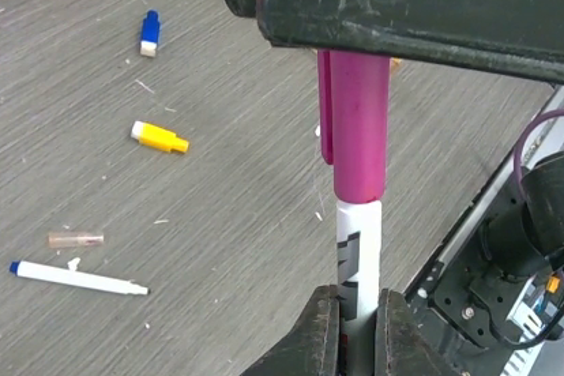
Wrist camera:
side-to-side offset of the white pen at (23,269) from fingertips 0.212 m left
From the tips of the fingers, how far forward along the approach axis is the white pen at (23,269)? 0.116 m
